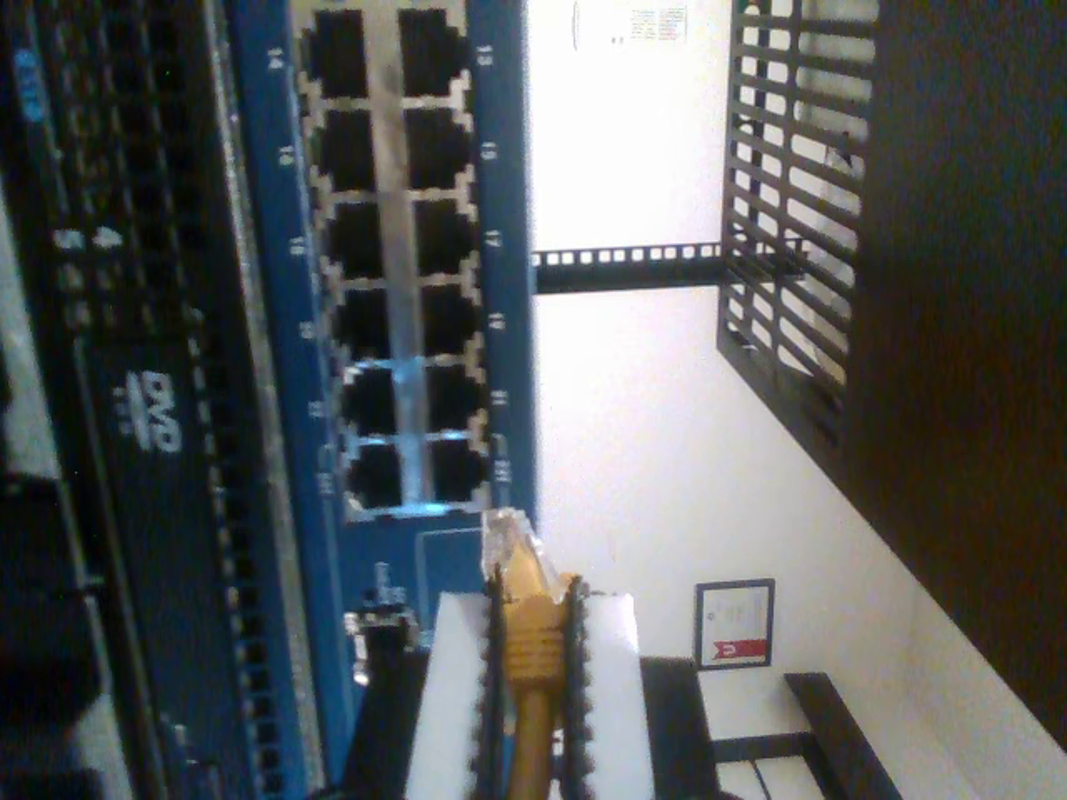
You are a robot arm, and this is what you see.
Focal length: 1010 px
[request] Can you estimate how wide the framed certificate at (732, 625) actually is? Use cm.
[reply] 22.6 cm
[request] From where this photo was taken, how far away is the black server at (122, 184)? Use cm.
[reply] Somewhere near 14.5 cm.
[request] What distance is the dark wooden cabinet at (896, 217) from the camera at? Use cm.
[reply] 36.0 cm or so.
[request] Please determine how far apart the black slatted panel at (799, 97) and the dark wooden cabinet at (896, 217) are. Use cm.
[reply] Around 11.0 cm.
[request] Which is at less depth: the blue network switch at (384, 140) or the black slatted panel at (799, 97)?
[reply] The blue network switch is closer to the camera.
